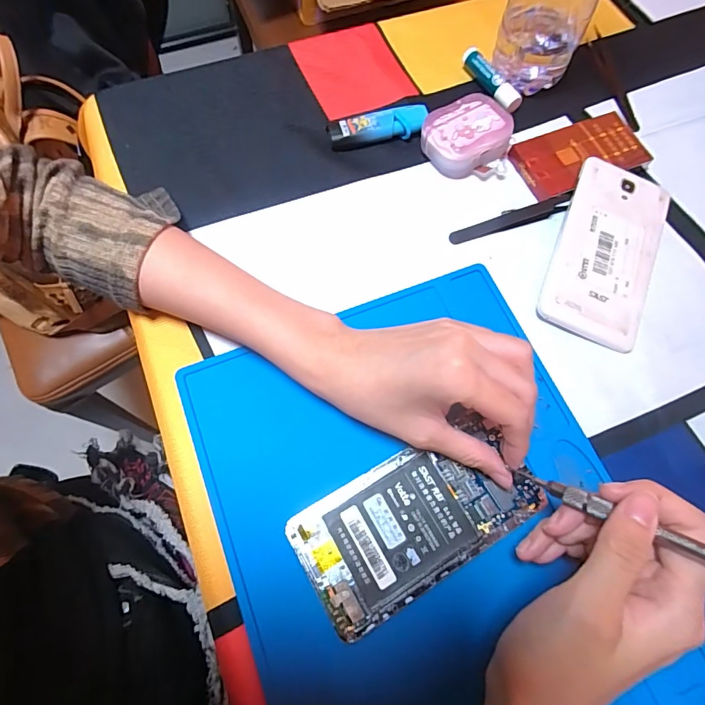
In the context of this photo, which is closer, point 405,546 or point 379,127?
point 405,546

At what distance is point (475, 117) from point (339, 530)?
0.313 metres

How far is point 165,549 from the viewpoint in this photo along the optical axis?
0.370 meters

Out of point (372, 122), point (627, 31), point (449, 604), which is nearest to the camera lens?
point (449, 604)

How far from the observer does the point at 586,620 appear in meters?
0.173

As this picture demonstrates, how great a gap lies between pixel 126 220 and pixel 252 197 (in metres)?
0.100

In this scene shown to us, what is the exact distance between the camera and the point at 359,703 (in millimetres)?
227

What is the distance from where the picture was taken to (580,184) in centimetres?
33.4

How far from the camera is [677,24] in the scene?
43.5 centimetres

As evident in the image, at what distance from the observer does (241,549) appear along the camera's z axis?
25.1cm

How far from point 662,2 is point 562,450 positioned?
0.480 meters

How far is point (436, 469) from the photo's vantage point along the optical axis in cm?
26.5

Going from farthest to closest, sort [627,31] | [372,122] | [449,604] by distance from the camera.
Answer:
[627,31]
[372,122]
[449,604]

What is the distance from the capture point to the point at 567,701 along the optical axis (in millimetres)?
177

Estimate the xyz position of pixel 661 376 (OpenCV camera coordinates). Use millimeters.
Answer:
(211, 16, 300)

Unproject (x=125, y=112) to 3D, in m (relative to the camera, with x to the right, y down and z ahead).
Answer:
(-0.190, -0.201, 0.369)

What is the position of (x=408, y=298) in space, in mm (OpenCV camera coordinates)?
(40, -38, 312)

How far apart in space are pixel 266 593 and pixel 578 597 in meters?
0.157

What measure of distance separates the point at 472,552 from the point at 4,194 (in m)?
0.331

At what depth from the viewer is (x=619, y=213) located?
32.7cm

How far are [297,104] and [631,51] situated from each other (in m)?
0.322

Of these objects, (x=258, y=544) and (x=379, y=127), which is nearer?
(x=258, y=544)

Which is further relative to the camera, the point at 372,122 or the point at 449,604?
the point at 372,122
